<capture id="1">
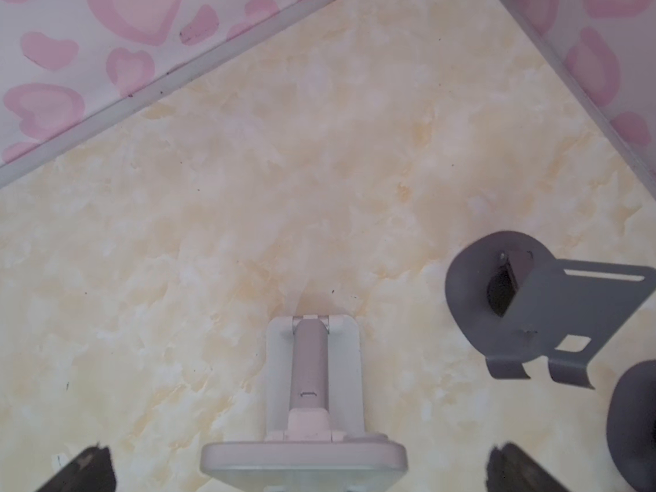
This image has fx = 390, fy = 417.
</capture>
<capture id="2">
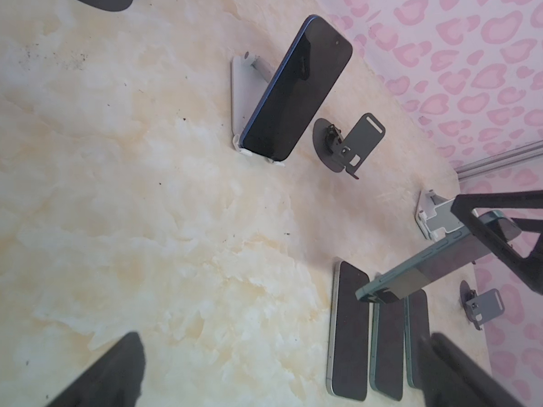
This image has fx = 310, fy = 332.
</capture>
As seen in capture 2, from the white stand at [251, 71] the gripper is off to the right.
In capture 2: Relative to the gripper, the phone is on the right.
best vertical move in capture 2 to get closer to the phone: up
